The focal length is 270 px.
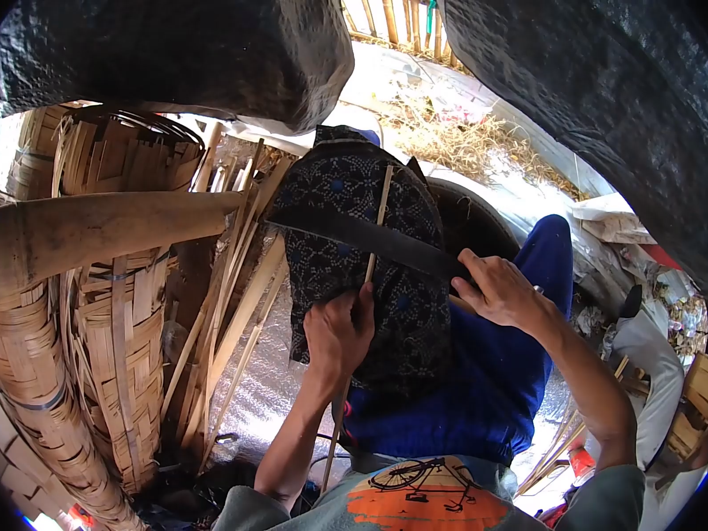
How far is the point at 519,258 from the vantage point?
0.458m

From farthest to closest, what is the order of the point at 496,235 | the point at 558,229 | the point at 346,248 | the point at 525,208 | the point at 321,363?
the point at 525,208 > the point at 496,235 > the point at 558,229 > the point at 346,248 > the point at 321,363

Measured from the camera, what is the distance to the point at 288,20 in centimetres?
30.8

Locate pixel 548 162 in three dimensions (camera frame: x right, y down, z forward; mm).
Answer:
(805, -412, 848)

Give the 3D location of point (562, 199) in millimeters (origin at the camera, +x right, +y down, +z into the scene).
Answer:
(872, -264, 866)

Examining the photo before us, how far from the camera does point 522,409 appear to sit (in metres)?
0.309

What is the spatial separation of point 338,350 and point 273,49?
1.588 feet

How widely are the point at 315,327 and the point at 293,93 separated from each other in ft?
1.639

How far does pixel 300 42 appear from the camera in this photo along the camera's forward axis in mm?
383

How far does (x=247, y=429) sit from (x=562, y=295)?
2.586ft

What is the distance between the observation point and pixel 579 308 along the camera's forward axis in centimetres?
91.5

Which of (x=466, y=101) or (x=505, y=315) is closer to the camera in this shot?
(x=505, y=315)

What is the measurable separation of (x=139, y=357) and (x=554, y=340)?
2.401 feet

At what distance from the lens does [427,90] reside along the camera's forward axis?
86.4 centimetres

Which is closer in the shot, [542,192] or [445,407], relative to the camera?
[445,407]

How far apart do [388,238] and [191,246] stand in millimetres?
484

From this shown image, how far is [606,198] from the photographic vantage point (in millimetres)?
653

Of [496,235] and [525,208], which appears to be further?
[525,208]

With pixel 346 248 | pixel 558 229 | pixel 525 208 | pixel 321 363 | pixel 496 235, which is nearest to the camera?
pixel 321 363

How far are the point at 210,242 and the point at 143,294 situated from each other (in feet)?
0.655

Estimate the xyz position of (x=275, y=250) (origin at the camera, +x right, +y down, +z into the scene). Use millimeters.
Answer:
(-141, -26, 477)

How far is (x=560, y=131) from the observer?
39.6 centimetres

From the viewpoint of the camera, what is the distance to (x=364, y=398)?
1.173 feet
